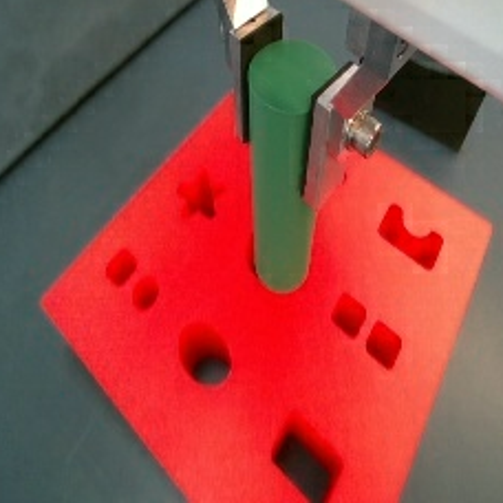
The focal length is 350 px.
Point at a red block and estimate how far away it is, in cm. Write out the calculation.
Pixel: (347, 369)
Edge pixels: (84, 253), (440, 383)
Span in the image = √((440 − 84)² + (383 − 253)²) = 379 px
True span ≈ 24.2 cm
Depth = focal length × true span ÷ span in the image = 350 × 24.2 ÷ 379 = 22.3 cm
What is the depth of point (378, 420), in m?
0.194
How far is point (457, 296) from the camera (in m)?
0.225
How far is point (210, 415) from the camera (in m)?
0.197
